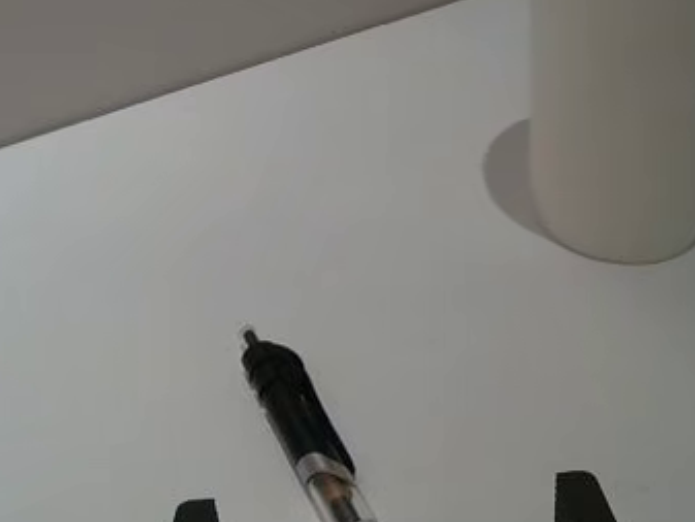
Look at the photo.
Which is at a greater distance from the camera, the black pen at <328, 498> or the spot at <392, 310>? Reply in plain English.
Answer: Farther: the spot at <392, 310>
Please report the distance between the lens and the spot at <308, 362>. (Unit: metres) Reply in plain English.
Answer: About 0.246 m from the camera.
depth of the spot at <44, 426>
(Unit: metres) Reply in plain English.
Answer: 0.230 m.
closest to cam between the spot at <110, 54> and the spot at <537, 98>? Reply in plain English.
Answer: The spot at <537, 98> is closer.
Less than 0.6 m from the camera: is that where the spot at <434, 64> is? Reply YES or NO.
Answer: YES
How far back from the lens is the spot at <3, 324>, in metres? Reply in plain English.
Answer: 0.263 m from the camera.
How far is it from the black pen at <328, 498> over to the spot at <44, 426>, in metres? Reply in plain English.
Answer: I'd say 0.085 m.
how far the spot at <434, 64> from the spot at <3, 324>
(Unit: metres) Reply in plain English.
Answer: They're about 0.227 m apart.
